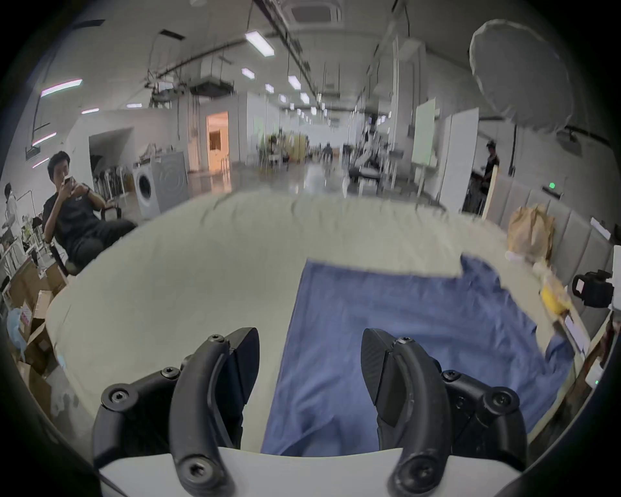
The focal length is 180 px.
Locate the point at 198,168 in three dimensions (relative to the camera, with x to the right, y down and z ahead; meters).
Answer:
(-4.489, -3.217, 6.012)

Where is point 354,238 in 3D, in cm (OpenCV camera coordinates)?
(13.2, -3.3, 54.8)

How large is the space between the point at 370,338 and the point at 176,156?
2776 millimetres

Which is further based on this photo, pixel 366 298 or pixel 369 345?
pixel 366 298

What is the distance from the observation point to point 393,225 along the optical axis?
0.655 metres

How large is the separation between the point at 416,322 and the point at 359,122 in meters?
7.310

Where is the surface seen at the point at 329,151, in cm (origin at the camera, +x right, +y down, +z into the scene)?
(69.0, -363.8, 622.2)

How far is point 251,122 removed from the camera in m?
5.593

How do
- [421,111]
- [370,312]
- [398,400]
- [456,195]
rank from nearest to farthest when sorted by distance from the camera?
[398,400]
[370,312]
[456,195]
[421,111]

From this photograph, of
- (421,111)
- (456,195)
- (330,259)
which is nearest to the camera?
(330,259)

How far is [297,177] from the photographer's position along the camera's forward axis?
4434 millimetres

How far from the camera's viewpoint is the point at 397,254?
480mm

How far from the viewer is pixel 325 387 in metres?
0.192

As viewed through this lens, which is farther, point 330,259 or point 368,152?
point 368,152

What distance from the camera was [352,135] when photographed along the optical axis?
19.180 ft

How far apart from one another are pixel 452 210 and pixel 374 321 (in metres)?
3.182

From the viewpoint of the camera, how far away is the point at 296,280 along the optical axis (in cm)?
37.4

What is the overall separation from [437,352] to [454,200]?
3202 millimetres

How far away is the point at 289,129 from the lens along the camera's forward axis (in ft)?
19.923

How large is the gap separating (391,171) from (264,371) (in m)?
4.565

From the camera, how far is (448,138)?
2390 mm

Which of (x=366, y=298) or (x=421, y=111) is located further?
(x=421, y=111)

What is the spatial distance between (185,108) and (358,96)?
652.3cm
